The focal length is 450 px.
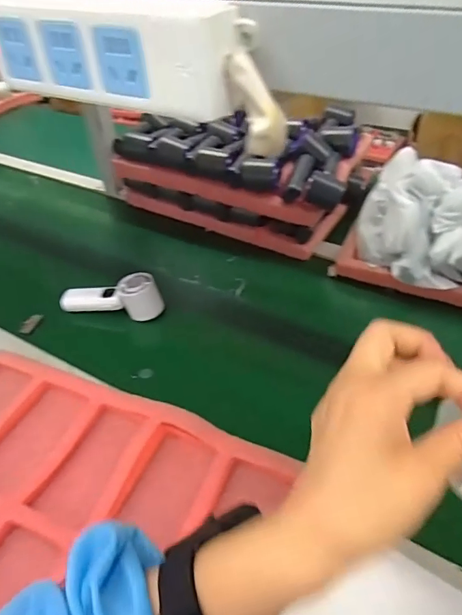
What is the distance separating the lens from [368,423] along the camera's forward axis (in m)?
0.216

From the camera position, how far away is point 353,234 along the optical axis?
0.770m

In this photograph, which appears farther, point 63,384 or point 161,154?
point 161,154

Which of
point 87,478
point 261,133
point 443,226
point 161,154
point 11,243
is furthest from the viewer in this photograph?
point 11,243

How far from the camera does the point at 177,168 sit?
827 mm

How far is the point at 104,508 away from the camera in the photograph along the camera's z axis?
45.3 cm

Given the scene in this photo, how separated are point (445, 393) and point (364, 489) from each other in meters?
0.066

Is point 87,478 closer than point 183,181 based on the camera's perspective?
Yes

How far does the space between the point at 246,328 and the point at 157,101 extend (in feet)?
1.614

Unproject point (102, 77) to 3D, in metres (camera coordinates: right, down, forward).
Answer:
(-0.074, -0.132, 0.256)

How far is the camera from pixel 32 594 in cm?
27.1

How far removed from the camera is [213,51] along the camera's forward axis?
0.218 meters

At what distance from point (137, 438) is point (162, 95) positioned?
1.257ft

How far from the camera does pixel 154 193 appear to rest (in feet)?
2.979

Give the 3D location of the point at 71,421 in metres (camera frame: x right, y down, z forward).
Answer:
(-0.191, 0.137, 0.537)

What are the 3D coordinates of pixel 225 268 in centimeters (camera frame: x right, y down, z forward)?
(-1.0, -6.9, 79.6)

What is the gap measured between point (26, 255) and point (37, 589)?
0.811 m

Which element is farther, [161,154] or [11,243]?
[11,243]

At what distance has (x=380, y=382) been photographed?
0.753 ft

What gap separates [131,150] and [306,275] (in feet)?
1.359

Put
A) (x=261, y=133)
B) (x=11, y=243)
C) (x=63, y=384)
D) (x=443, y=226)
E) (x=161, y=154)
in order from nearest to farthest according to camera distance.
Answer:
(x=261, y=133)
(x=63, y=384)
(x=443, y=226)
(x=161, y=154)
(x=11, y=243)

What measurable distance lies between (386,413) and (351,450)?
0.025 m

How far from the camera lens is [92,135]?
0.923m
